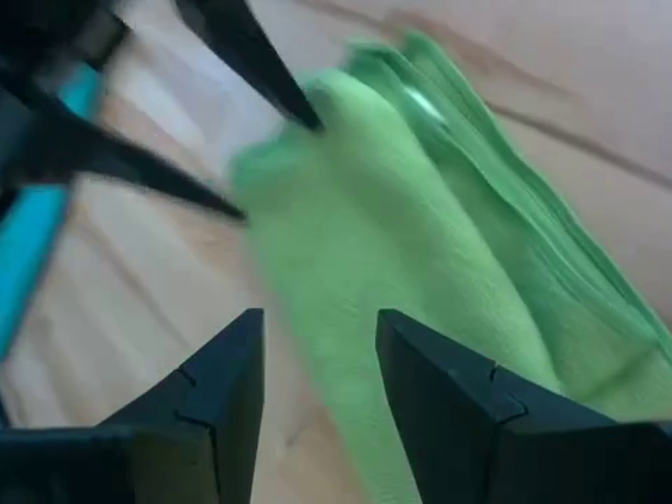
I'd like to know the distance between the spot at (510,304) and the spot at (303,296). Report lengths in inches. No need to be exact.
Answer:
About 3 inches
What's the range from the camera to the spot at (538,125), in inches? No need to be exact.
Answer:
About 7 inches
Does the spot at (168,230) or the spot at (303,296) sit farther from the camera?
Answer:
The spot at (168,230)
